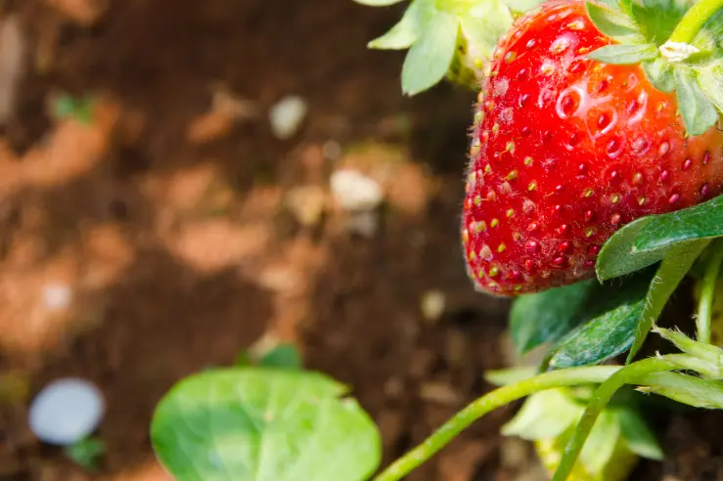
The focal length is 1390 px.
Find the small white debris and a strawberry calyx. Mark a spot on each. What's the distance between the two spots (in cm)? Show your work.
Small white debris: pixel (67, 412), depth: about 23.4 cm
Strawberry calyx: pixel (702, 60), depth: about 14.6 cm
Difference across the image: about 10.9 cm
Depth difference = 23.4 - 14.6 = 8.8 cm
Distance = sqrt(difference across the image^2 + depth difference^2) = sqrt(10.9^2 + 8.8^2) = 14.0 cm
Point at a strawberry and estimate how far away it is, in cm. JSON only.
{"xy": [612, 120], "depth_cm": 15.1}
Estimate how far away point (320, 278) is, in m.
0.241
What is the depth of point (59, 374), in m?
0.238
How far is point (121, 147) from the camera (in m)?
0.251
